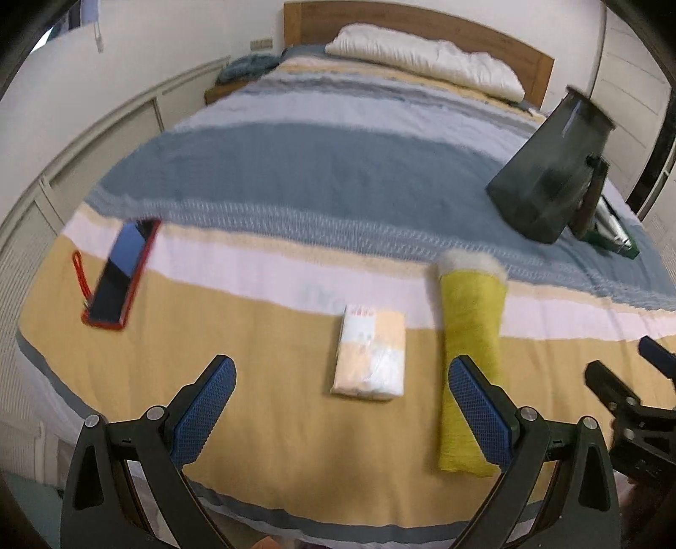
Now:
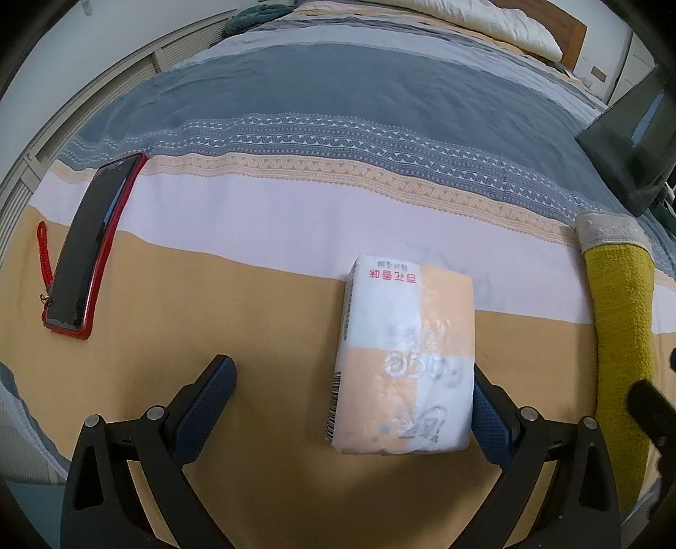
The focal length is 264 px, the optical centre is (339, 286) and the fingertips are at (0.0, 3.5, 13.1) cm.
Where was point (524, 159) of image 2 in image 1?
[403, 220]
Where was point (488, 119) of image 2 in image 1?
[388, 189]
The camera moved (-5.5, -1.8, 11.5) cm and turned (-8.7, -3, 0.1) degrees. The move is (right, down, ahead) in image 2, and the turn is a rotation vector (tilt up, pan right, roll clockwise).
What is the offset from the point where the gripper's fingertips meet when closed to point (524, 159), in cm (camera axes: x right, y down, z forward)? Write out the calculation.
Same point in image 1: (403, 220)
Lens distortion: too large to triangulate
Estimated depth: about 14.5 cm
Right of the camera: about 13.9 cm
Down from the camera: about -9.5 cm
Offset = (right, down, depth) - fingertips = (13.9, -9.5, 14.5) - (0.0, 3.5, 13.1) = (13.9, -13.0, 1.4) cm
Between the fingers? no
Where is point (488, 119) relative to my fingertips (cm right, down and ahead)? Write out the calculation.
Same point in image 1: (388, 189)
Lens distortion: too large to triangulate
Estimated depth: about 16.8 cm
Right of the camera: about 13.0 cm
Down from the camera: about -14.5 cm
Offset = (right, down, depth) - fingertips = (13.0, -14.5, 16.8) - (0.0, 3.5, 13.1) = (13.0, -18.0, 3.7) cm
Between the fingers? no
